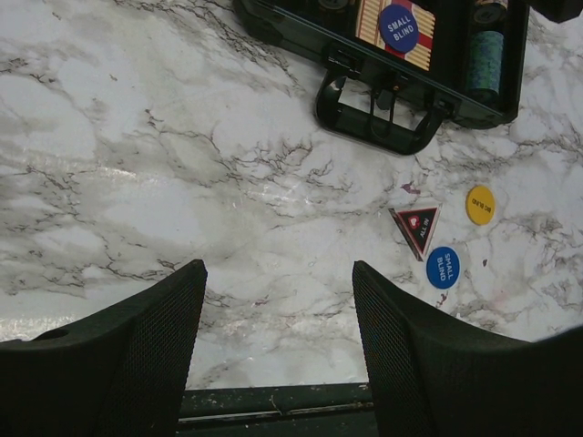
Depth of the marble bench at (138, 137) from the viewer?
28.0 centimetres.
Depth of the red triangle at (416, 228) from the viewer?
38.7 centimetres.
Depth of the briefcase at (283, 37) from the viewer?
30.8 centimetres.
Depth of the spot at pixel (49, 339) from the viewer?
7.2 centimetres.
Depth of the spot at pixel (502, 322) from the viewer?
45.4 centimetres.
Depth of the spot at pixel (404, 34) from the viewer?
35.0 centimetres.
